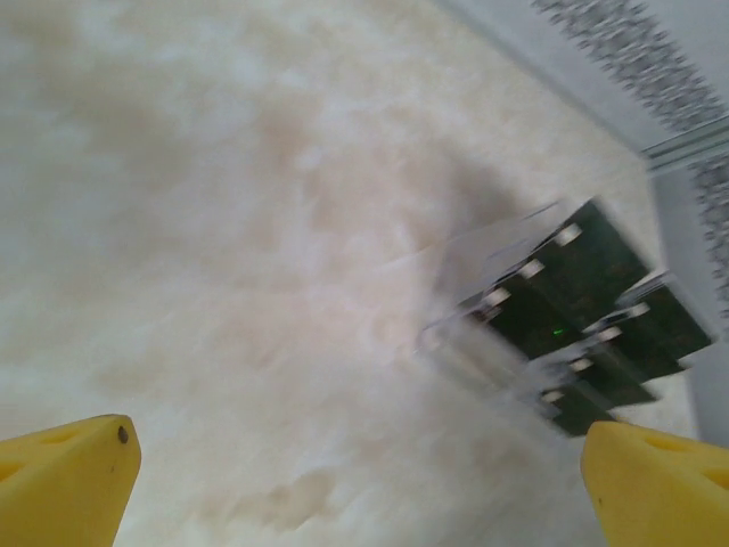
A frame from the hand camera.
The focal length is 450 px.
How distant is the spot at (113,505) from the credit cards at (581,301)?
Best guess: 30.1 centimetres.
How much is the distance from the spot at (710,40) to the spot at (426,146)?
It's about 42.9 centimetres.
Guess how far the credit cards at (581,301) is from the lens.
The camera is 30.8 centimetres from the credit cards at (581,301).
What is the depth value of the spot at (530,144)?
It's about 47.8 centimetres away.
